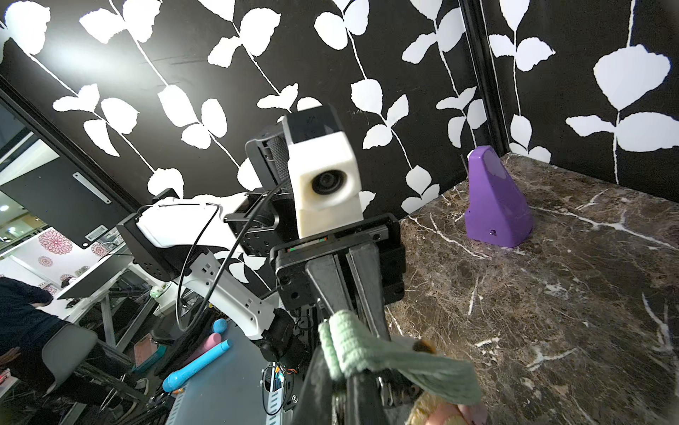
<question>Need depth of the purple plastic wedge at (496, 205) from the camera.</question>
<answer>approximately 47 cm</answer>
<question>So how far is the purple plastic wedge at (496, 205) from point (222, 379)?</question>
<answer>approximately 81 cm</answer>
<question>Which of point (518, 258) and point (222, 379) is at the greater distance from the camera?</question>
<answer>point (222, 379)</answer>
<question>What distance is there between point (230, 295) and point (482, 302)?</question>
<answer>approximately 49 cm</answer>
<question>Estimate depth: point (314, 50).</question>
<answer>approximately 60 cm</answer>
<question>In terms of distance from the camera, does point (482, 302) exceed point (76, 45)? Return a boolean.</question>
<answer>false</answer>
<question>depth from camera for point (86, 139)</question>
<answer>approximately 61 cm</answer>
<question>Depth of point (230, 295) from the viewer?</question>
<answer>approximately 47 cm</answer>
